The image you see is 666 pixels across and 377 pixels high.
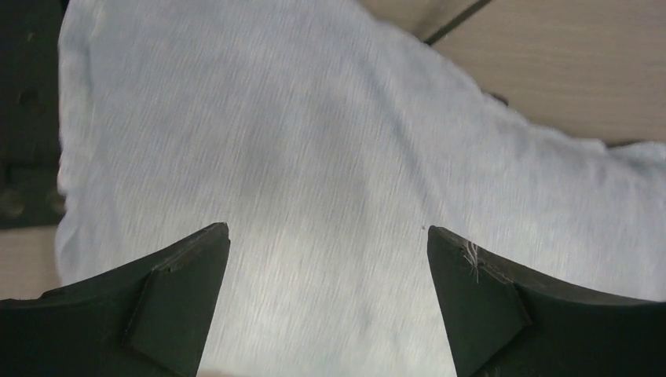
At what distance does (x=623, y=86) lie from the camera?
0.499 metres

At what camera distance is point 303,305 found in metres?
0.225

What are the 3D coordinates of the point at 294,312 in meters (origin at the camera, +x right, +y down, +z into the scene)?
(-0.025, 0.081, 0.225)

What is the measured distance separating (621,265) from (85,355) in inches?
14.40

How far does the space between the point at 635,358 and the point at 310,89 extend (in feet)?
0.705

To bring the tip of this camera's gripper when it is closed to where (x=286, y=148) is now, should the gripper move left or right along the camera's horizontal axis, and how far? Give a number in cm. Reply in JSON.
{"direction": "left", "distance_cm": 2.8}

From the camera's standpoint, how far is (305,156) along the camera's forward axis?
225 millimetres

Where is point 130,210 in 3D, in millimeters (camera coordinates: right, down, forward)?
(-125, 12, 209)

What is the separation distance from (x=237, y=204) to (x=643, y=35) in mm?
632

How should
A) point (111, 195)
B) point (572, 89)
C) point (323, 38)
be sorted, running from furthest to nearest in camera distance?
point (572, 89), point (323, 38), point (111, 195)

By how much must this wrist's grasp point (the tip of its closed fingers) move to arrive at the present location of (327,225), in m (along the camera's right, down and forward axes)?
(-0.001, 0.005, 0.074)

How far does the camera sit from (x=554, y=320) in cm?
6.5

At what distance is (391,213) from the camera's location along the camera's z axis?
232mm

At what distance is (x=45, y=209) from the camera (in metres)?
0.314

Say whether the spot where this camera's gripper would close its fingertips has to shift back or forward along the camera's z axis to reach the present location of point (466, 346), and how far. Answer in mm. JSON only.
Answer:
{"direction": "back", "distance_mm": 43}

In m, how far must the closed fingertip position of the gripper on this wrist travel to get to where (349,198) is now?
0.080

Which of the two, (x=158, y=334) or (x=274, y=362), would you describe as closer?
(x=158, y=334)

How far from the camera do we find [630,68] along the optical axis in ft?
1.629

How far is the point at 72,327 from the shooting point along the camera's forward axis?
0.060 meters

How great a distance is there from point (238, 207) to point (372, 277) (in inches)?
3.94

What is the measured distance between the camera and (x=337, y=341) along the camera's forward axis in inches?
9.24

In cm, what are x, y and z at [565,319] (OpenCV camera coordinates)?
(4.3, 2.4, 6.2)

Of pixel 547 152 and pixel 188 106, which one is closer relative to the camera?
pixel 188 106

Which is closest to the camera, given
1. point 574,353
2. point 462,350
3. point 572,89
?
point 574,353

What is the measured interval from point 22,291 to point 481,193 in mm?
459

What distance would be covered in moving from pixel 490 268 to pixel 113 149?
0.223 m

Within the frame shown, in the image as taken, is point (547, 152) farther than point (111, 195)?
Yes
